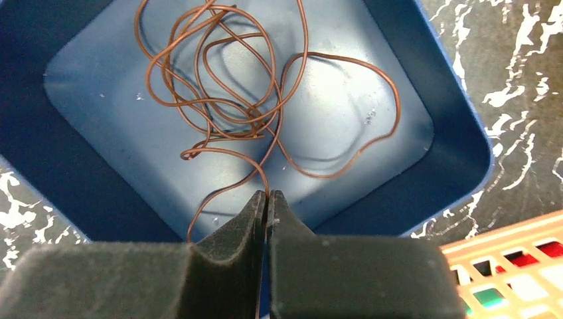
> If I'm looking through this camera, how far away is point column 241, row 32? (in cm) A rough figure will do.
16 centimeters.
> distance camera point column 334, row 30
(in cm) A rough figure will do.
16 centimeters.
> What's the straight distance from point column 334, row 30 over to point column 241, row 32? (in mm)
54 millimeters.
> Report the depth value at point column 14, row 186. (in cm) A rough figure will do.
19 centimeters.
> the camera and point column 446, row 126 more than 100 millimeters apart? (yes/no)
Yes.
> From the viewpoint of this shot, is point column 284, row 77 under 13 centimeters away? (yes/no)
No.
